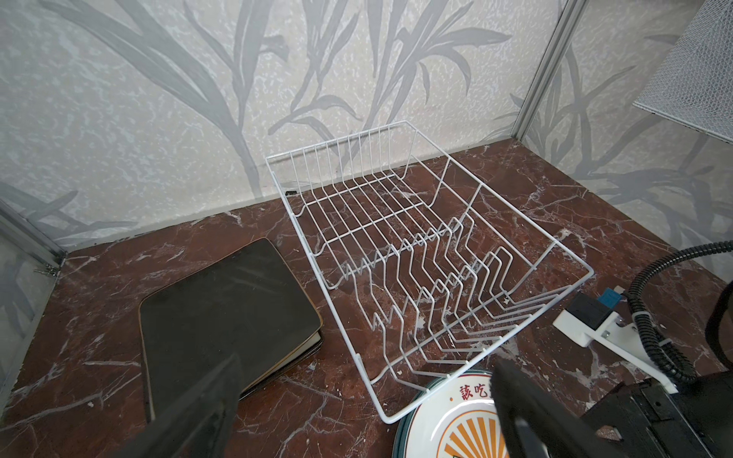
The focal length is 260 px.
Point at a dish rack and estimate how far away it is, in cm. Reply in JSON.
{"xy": [439, 271], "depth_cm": 47.3}
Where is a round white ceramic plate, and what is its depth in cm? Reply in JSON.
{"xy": [451, 426], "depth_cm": 30.9}
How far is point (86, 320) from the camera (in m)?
0.40
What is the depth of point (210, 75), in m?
0.44
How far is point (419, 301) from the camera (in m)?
0.43
